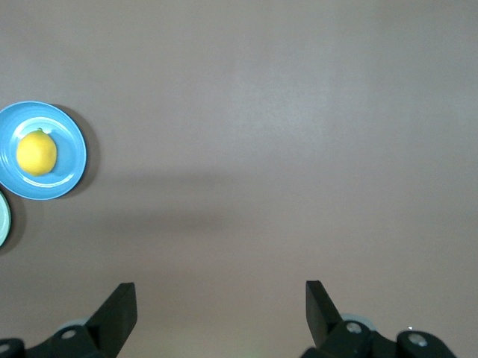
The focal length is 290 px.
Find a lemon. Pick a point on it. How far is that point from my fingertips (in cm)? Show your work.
Where the fingertips would meet: pixel (221, 285), depth ~ 16.4 cm
Lemon: pixel (36, 153), depth ~ 53.5 cm
Forward = object depth - fingertip depth = 53.5 - 16.4 = 37.1 cm
Right of the fingertips ~ -37.0 cm
Down from the fingertips ~ -11.0 cm
Total distance = sqrt(forward**2 + right**2 + down**2) = sqrt(37.1**2 + (-37.0)**2 + (-11.0)**2) = 53.5 cm
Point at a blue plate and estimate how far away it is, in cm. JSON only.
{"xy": [68, 175], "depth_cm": 59.3}
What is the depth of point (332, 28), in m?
0.570
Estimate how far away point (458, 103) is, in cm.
59.4
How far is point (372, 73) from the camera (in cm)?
58.3
